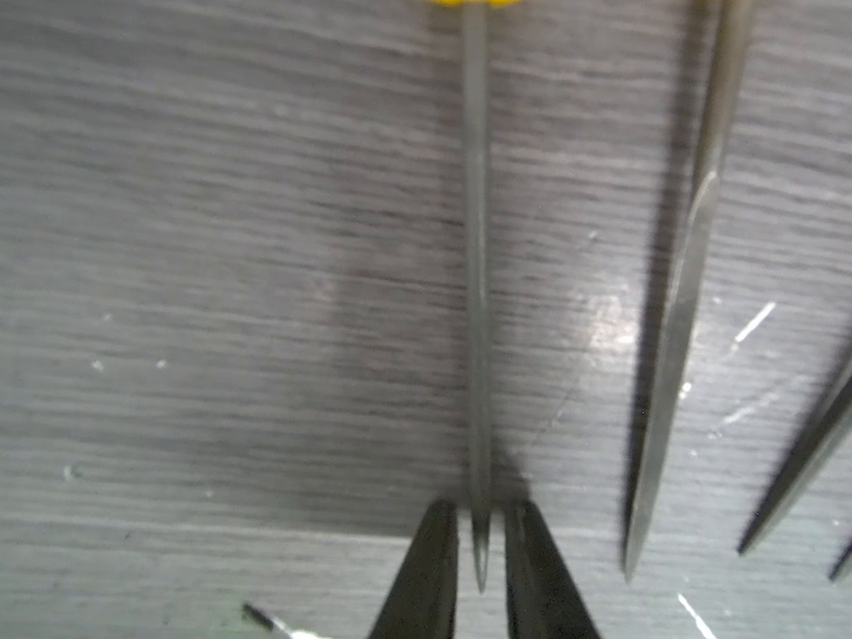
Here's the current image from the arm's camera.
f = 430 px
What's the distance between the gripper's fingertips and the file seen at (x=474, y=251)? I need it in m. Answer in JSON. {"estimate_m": 0.063}
